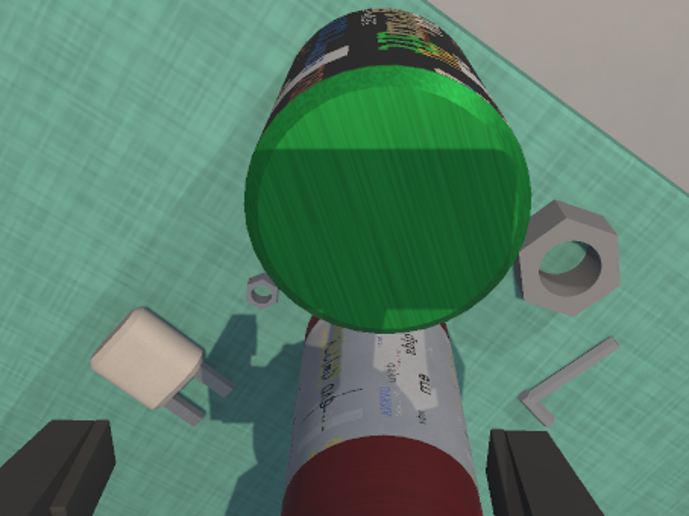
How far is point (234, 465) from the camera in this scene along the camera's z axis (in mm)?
368

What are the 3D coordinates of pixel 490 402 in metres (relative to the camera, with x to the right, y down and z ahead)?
(0.068, 0.067, 0.349)

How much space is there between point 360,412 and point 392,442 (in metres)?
0.018

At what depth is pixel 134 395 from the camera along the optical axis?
330mm

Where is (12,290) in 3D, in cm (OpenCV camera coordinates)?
(-14.2, 1.4, 32.9)

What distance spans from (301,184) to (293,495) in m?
0.098

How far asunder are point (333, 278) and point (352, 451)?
0.192 ft

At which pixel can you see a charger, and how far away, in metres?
[155,364], 0.322 metres

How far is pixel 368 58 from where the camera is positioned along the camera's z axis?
7.40 inches

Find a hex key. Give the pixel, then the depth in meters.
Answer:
(563, 378), 0.335 meters

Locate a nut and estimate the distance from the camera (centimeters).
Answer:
(261, 299), 32.4 centimeters

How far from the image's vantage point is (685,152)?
1.202 meters

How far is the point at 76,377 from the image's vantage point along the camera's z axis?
13.68 inches

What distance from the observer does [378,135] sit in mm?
182

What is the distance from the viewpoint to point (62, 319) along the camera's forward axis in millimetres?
334

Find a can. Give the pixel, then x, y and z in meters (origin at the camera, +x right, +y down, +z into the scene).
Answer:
(386, 178), at (0.010, -0.020, 0.187)

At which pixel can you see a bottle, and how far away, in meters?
(380,484), 0.212 meters

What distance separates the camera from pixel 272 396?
0.350m
